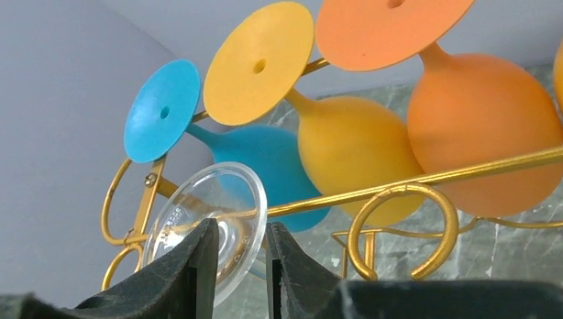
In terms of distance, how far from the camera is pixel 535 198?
0.806 feet

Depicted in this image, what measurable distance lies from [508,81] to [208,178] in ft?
0.524

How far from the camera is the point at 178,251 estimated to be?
106 mm

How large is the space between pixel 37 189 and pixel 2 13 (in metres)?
0.251

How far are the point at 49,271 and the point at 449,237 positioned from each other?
0.623 meters

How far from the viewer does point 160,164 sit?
241mm

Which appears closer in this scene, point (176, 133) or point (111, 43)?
point (176, 133)

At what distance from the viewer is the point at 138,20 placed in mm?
668

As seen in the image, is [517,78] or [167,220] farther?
[517,78]

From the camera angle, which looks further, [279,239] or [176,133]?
[176,133]

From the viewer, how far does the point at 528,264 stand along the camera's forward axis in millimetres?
391

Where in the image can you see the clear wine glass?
(228, 202)

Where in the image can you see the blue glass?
(266, 161)

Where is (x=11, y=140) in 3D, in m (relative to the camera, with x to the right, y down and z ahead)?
(-0.383, -0.027, 0.540)

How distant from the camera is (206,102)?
0.223m

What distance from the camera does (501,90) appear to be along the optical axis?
20.9cm

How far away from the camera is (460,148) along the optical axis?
0.221m

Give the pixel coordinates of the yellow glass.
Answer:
(351, 152)

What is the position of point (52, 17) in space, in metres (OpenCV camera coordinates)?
(-0.346, -0.214, 0.589)

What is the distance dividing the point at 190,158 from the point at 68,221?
25.2cm

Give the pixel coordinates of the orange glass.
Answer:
(481, 119)
